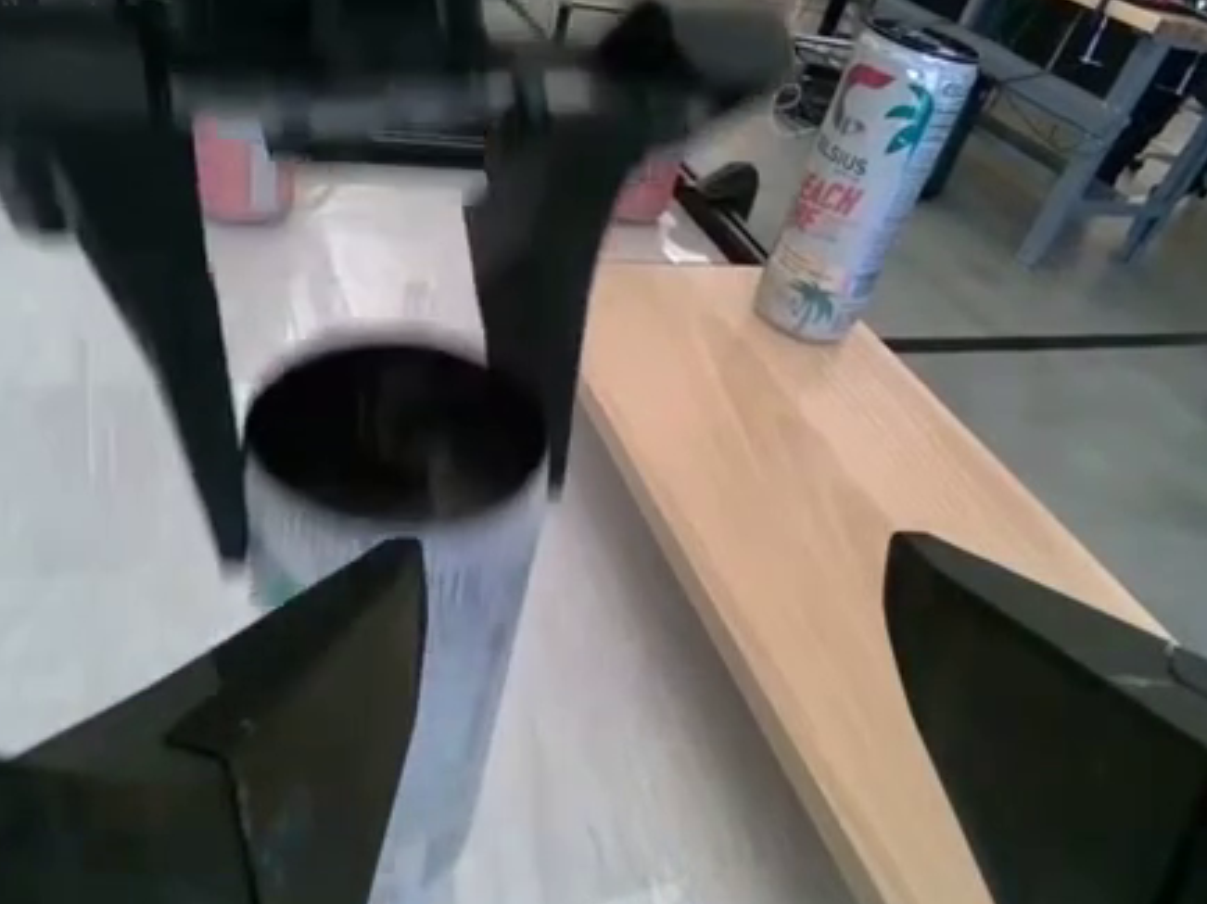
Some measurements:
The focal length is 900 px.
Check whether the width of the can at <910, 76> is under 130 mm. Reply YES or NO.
YES
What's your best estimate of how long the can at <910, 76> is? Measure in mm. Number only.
158
